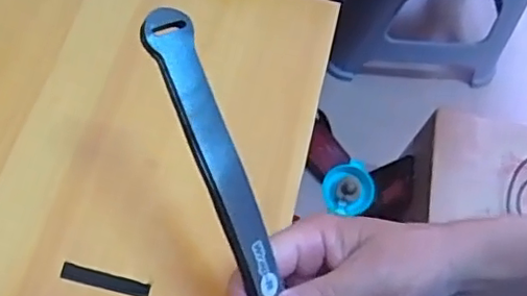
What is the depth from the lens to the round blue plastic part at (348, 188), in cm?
75.6
